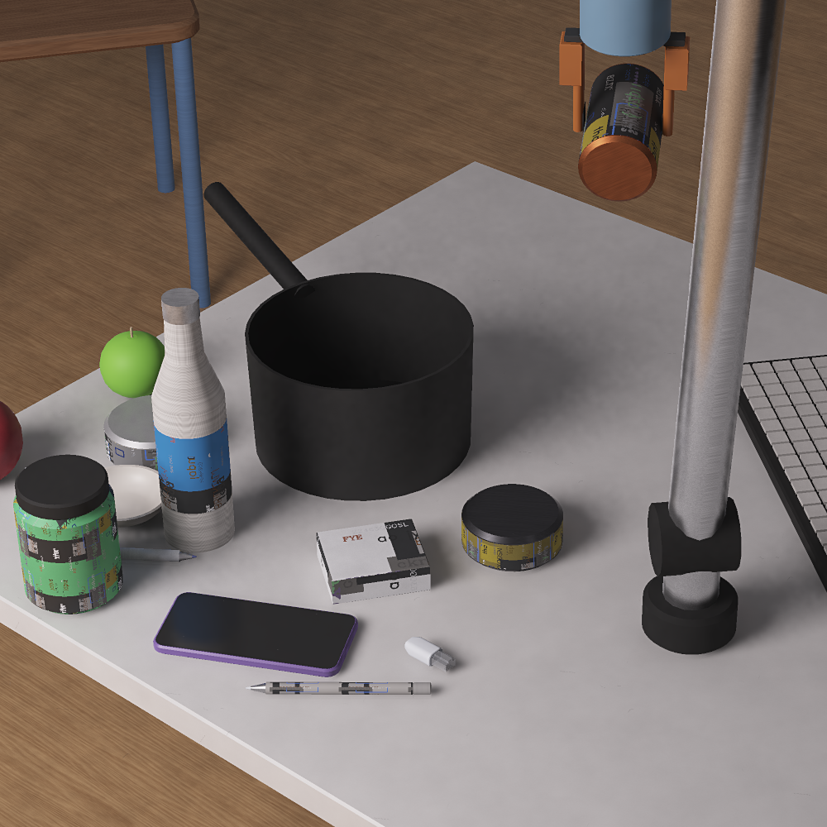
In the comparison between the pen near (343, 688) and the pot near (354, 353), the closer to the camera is the pen.
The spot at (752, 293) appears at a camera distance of 7.6 ft.
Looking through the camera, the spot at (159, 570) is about 6.4 ft away.
